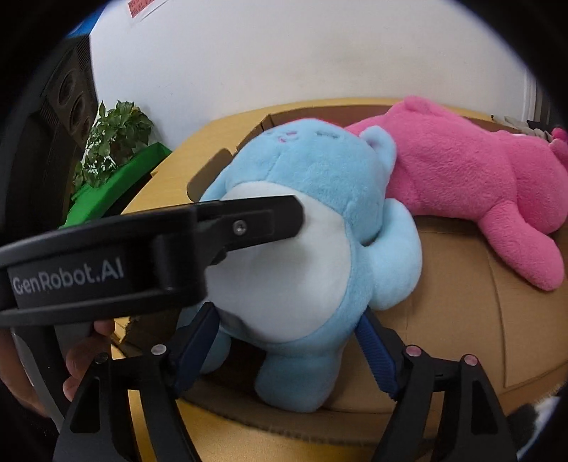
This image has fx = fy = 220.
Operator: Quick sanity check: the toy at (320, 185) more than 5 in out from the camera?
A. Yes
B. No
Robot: B.
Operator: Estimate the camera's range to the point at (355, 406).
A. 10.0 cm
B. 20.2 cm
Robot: A.
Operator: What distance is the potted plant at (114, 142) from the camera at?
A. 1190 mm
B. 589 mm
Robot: B.
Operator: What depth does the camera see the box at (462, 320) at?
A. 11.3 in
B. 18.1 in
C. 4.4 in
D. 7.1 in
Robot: C.
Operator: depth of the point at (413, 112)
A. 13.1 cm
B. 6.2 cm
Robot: A.
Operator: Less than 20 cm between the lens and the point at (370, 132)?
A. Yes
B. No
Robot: A.
